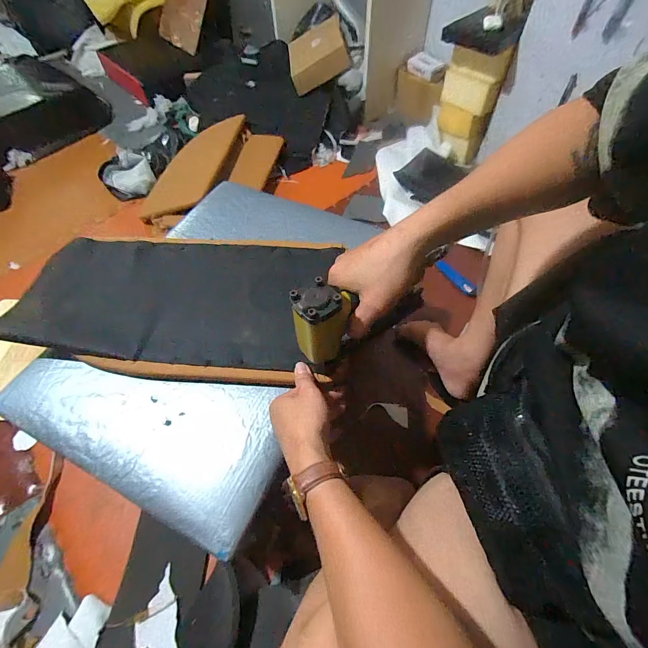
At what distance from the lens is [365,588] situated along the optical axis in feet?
0.760

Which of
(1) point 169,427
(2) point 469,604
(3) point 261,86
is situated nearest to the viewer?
(2) point 469,604

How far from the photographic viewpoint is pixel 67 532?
0.607 m

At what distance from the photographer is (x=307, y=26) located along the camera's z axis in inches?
55.35

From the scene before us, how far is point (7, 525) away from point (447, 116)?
1470 millimetres

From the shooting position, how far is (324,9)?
1347mm

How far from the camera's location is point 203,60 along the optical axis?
137.9 centimetres

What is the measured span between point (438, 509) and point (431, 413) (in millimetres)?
356

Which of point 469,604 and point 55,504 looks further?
point 55,504

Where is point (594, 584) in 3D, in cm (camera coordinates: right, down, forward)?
(17.6, 17.0, 22.0)

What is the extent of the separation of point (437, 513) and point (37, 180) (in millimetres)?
1585

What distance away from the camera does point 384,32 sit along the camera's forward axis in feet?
4.786

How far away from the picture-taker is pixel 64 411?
439 mm

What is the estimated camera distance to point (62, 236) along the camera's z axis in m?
1.012

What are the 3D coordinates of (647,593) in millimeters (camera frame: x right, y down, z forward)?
(162, 135, 170)

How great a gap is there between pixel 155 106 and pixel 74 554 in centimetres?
149.6

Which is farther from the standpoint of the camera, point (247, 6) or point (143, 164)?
point (247, 6)

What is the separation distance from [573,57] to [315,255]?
85.7 centimetres

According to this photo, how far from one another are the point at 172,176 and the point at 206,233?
623mm

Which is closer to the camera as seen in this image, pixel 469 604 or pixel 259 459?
pixel 469 604

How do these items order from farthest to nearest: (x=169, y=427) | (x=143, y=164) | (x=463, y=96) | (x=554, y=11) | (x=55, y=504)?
(x=143, y=164)
(x=463, y=96)
(x=554, y=11)
(x=55, y=504)
(x=169, y=427)

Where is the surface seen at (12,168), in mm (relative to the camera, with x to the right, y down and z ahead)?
(-1068, -529, 1175)

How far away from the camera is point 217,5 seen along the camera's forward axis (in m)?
1.395
